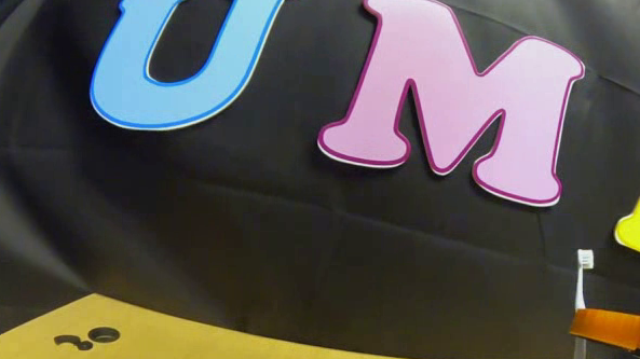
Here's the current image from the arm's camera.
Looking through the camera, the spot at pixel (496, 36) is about 43.4cm away.
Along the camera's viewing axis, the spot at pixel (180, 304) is 49.9cm out.
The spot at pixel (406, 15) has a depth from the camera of 44.2cm.
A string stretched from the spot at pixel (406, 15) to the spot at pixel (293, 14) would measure 15.7cm.
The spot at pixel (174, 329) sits 46.5cm from the camera.
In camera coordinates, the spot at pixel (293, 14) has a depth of 45.3cm.
